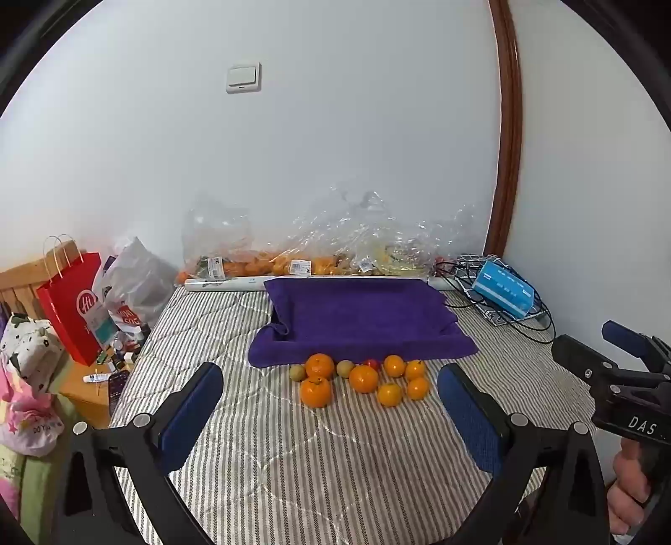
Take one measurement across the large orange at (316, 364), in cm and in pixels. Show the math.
True size ≈ 4.3 cm
Edge pixels: (305, 363), (334, 367)
Size in the image = √((334 − 305)² + (367 − 363)²) = 29 px
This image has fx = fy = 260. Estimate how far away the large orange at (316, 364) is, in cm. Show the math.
Distance from the camera = focal length × true size / size in the image = 260 × 4.3 / 29 = 38.6 cm
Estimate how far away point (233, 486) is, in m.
0.21
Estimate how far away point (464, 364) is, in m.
0.40
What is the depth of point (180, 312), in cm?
48.9
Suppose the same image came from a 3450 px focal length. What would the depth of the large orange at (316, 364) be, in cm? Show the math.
Distance from the camera = focal length × true size / size in the image = 3450 × 4.3 / 29 = 511.6 cm
